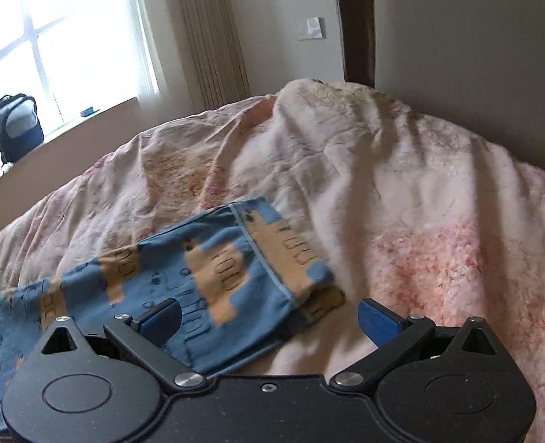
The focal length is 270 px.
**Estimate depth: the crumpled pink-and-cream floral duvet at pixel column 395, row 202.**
26.5 centimeters

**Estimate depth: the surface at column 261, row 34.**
111.5 centimeters

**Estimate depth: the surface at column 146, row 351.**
6.5 centimeters

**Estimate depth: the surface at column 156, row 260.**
23.0 centimeters

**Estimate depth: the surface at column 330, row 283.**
19.0 centimeters

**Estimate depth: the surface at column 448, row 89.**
38.8 centimeters

